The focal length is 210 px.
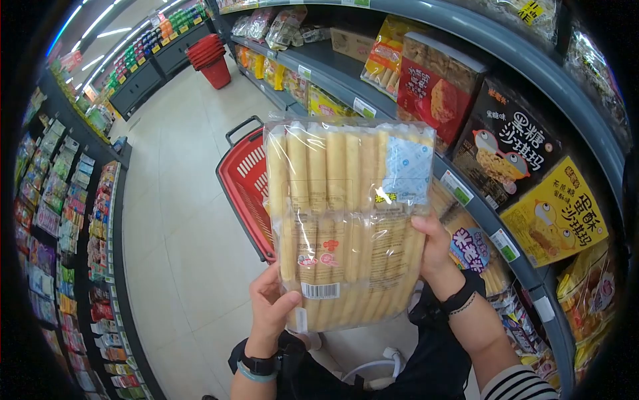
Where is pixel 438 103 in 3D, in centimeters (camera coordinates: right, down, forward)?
(19.9, -17.1, 29.5)

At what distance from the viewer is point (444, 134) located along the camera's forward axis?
1.083 feet

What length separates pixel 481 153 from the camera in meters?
0.270

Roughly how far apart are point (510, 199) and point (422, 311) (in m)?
0.245

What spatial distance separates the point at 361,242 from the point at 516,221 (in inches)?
11.83

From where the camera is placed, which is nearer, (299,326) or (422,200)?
(422,200)

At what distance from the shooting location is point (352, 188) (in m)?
0.209

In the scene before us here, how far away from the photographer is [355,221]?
0.719ft

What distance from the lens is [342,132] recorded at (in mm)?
193

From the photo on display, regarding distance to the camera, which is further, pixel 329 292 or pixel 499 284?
pixel 499 284

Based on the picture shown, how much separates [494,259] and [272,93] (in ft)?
4.122

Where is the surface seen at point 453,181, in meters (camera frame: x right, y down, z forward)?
(0.262, -0.039, 0.366)

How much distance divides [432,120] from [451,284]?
289 mm

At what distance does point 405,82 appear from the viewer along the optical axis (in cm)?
33.3

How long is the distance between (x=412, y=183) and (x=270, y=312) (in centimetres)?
22.5

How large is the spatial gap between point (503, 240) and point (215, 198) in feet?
3.664

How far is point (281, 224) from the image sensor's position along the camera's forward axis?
0.201m

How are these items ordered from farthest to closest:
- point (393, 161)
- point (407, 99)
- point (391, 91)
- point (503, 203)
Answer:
point (391, 91) → point (407, 99) → point (503, 203) → point (393, 161)

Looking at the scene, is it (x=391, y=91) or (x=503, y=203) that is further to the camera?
(x=391, y=91)

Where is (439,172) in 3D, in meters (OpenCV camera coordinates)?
(0.242, -0.059, 0.392)

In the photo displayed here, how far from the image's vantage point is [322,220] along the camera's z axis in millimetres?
213

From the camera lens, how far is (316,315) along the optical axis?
0.788ft

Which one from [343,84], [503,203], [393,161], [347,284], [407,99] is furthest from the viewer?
[343,84]
